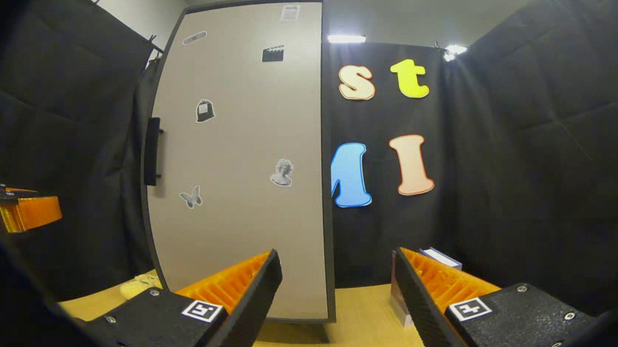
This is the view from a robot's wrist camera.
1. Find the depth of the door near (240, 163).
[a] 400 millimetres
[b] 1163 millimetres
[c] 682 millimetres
a
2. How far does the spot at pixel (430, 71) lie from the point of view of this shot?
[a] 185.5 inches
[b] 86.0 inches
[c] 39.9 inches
c
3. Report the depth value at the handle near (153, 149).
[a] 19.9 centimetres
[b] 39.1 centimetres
b
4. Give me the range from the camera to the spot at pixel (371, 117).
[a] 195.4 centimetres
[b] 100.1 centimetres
b
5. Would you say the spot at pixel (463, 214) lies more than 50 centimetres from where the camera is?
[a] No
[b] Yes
b
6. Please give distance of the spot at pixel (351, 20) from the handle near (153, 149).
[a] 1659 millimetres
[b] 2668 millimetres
b
